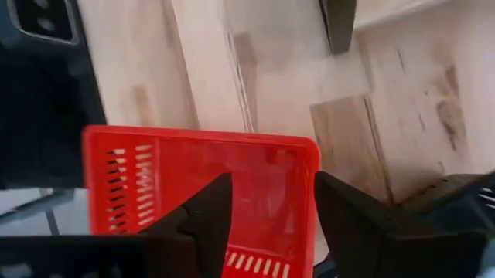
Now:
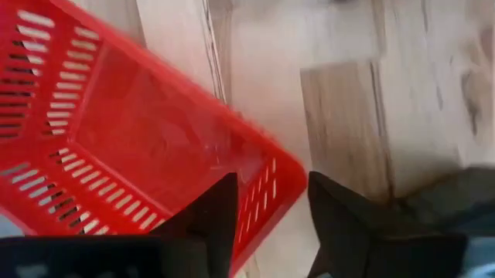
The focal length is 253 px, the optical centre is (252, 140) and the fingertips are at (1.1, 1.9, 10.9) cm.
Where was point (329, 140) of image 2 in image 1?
[336, 160]
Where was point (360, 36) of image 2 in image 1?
[353, 79]
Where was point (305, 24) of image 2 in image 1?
[311, 72]
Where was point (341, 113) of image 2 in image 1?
[344, 137]
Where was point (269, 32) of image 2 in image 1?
[285, 79]
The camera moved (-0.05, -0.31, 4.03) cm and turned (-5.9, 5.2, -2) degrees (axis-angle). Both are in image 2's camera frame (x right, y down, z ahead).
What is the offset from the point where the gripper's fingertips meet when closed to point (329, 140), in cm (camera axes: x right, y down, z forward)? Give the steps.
In image 1: (336, 160)
Lens distortion: small
Corrected for the turn = (336, 160) rotated by (5.9, -5.2, 2) degrees = (311, 136)
Shift in x = 311 - 329 = -18 px
Pixels from centre = 311 - 252 = 59 px
Depth = (focal length * move right - pixels from centre * move ahead) / shift = (253 * (-0.05) - 59 * 4.03) / (-18) = (-12.65 - 237.77) / (-18) = -250.42 / (-18) = 13.9 cm
Right of the camera = (x - centre x) * depth / focal length = (329 - 252) * 13.9 / 253 = 4.2 cm
Down from the camera = (y - centre y) * depth / focal length = (140 - 140) * 13.9 / 253 = 0.0 cm
Offset = (right, down, depth) - fingertips = (4.2, 0.0, 13.9) - (1.1, 1.9, 10.9) = (3.1, -1.9, 3.0) cm
Is that point where the fingertips would close? no
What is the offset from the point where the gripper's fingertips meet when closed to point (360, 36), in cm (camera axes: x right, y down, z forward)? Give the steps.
In image 1: (353, 79)
Lens distortion: small
Corrected for the turn = (353, 79) rotated by (5.9, -5.2, 2) degrees = (332, 56)
Shift in x = 332 - 360 = -28 px
Pixels from centre = 332 - 252 = 80 px
Depth = (focal length * move right - pixels from centre * move ahead) / shift = (253 * (-0.05) - 80 * 4.03) / (-28) = (-12.65 - 322.4) / (-28) = -335.05 / (-28) = 12.0 cm
Right of the camera = (x - centre x) * depth / focal length = (360 - 252) * 12.0 / 253 = 5.1 cm
Down from the camera = (y - centre y) * depth / focal length = (36 - 140) * 12.0 / 253 = -4.9 cm
Offset = (right, down, depth) - fingertips = (5.1, -4.9, 12.0) - (1.1, 1.9, 10.9) = (4.0, -6.8, 1.1) cm
Is that point where the fingertips would close? no
